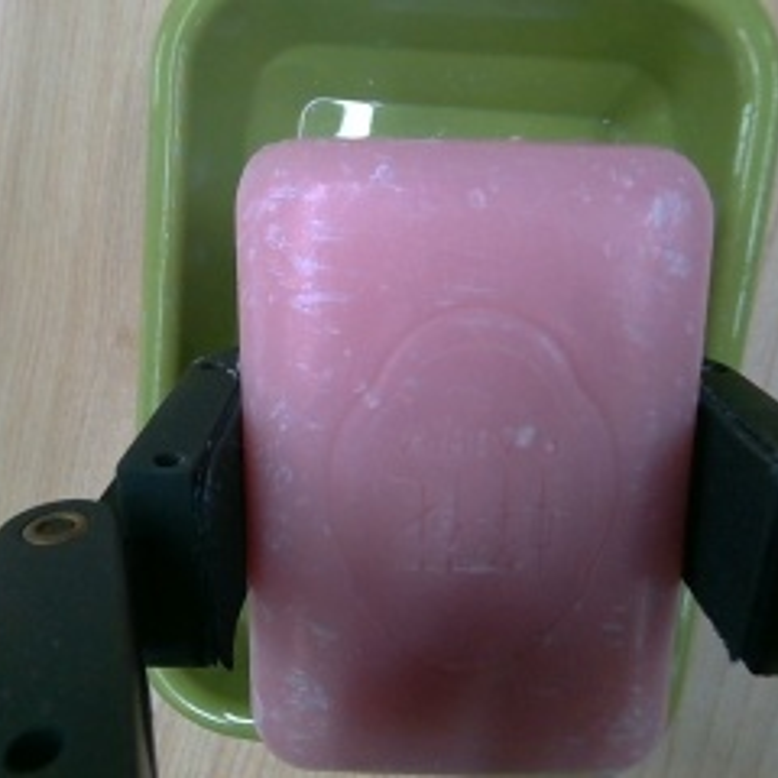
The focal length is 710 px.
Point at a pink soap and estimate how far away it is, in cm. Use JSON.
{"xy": [474, 273], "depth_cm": 6.6}
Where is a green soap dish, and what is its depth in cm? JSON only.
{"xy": [604, 72], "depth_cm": 11.3}
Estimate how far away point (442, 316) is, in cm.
6.7
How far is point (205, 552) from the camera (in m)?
0.067
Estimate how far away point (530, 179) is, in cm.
6.6
